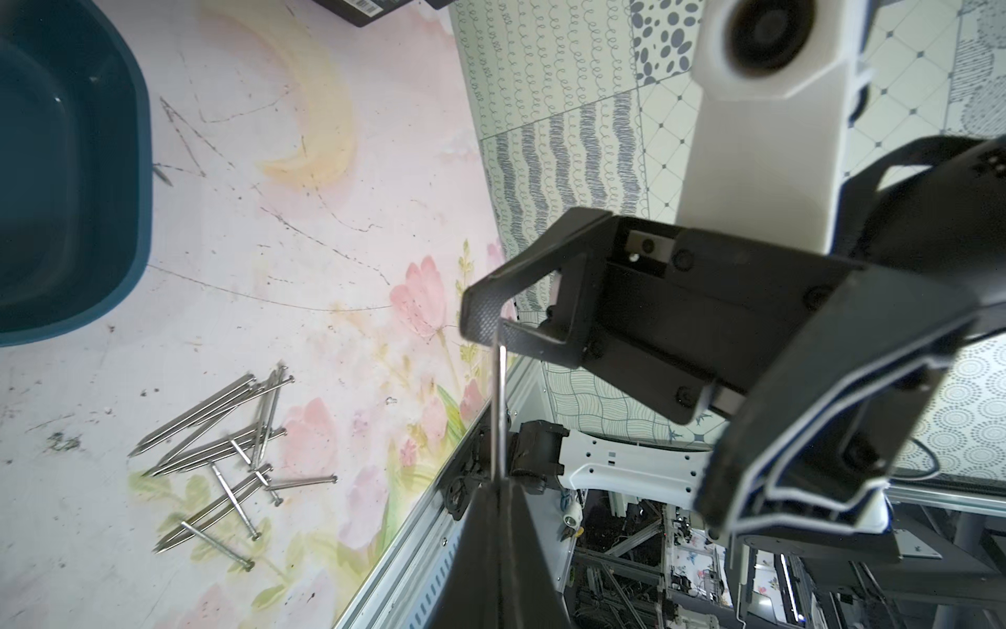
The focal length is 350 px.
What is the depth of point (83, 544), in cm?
20.5
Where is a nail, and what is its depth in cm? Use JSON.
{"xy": [215, 542], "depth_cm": 25.8}
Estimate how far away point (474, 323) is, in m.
0.110
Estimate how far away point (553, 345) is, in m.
0.145
